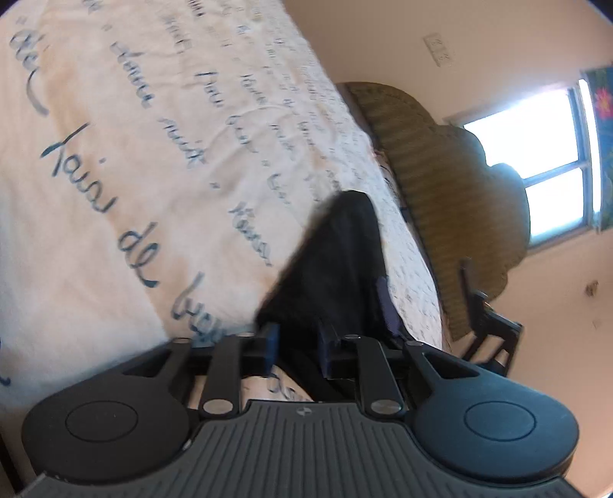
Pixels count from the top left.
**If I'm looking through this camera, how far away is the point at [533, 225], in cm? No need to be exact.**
The point at [533, 225] sits about 152 centimeters away.

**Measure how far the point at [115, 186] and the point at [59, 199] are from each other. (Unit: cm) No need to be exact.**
I'd say 3 centimeters.

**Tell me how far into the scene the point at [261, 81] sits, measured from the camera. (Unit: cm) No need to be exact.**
Roughly 23 centimeters.

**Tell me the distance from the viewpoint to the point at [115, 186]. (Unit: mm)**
Estimated at 96 millimeters.

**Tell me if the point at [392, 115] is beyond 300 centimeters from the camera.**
no

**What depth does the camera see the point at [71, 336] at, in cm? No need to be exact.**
7 centimeters or so.

